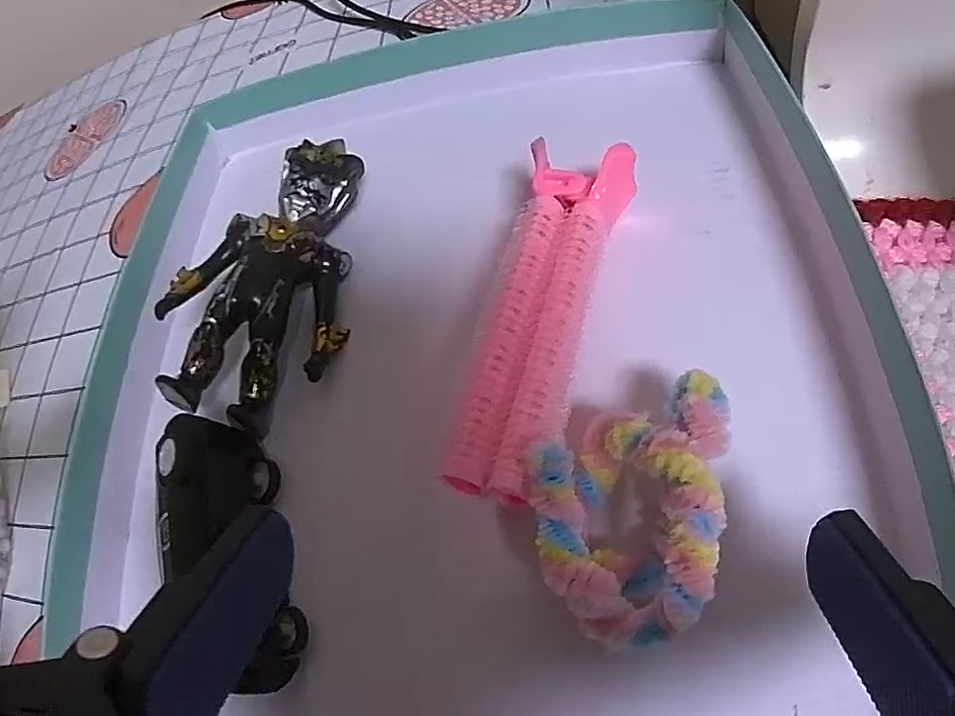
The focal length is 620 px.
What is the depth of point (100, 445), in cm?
15.9
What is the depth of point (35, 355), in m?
0.216
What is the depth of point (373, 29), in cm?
30.3
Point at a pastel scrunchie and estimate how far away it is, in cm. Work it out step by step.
Pixel: (625, 604)
Opposite edges: (532, 506), (724, 512)
Size in pixels = √((724 - 532)² + (512 - 506)²) = 192 px
Real size ≈ 4.0 cm
Distance = focal length × real size / size in pixels = 620 × 4.0 / 192 = 12.9 cm
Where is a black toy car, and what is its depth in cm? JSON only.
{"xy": [215, 471], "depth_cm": 14.3}
